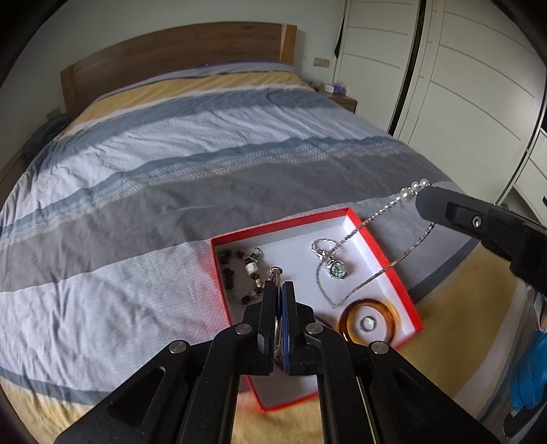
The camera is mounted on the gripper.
<question>Has the point at (x=290, y=336) got more than 20 centimetres of space between it and the camera?
(1) Yes
(2) No</question>
<answer>(2)</answer>
<question>Has the point at (x=288, y=60) got more than 70 centimetres of space between it and the camera?
(1) No
(2) Yes</question>
<answer>(2)</answer>
<question>Has the point at (x=263, y=394) got more than 9 centimetres of space between it and the camera?
(1) No
(2) Yes</question>
<answer>(2)</answer>
